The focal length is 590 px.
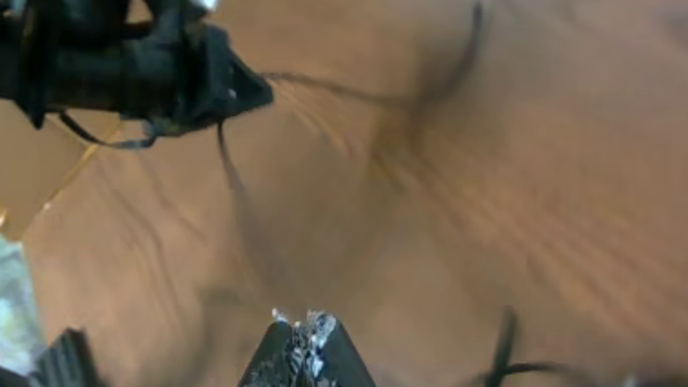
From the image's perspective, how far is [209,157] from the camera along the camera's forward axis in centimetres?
79.2

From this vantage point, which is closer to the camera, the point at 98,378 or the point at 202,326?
the point at 202,326

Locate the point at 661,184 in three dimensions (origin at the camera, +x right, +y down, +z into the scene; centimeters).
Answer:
(22.6, -0.7, 44.3)

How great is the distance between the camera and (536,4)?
1.998 ft

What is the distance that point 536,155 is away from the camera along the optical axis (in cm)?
51.3

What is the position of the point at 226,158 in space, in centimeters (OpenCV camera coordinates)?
(-15.7, -4.6, 76.6)

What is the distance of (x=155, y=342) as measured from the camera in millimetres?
652

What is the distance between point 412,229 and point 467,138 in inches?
4.01

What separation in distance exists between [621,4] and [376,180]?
0.28 m

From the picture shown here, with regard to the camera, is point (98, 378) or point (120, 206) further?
point (120, 206)

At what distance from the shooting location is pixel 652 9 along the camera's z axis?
526 millimetres

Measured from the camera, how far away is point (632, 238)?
434mm

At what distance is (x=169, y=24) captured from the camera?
1.414ft

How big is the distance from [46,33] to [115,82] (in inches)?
2.09

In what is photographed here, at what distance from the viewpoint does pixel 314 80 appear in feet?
2.46

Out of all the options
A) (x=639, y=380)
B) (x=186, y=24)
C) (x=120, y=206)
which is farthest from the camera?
(x=120, y=206)

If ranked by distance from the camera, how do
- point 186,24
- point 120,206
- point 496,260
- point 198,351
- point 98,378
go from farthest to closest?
point 120,206
point 98,378
point 198,351
point 496,260
point 186,24

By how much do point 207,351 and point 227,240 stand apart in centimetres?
13.1

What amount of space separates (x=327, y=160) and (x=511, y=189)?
0.711 ft

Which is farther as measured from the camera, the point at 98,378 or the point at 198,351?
the point at 98,378

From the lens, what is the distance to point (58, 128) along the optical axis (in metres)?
0.96

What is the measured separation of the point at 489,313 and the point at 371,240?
0.14 metres

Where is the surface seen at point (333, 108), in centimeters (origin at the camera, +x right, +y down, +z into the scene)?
(-1.4, -10.2, 70.0)
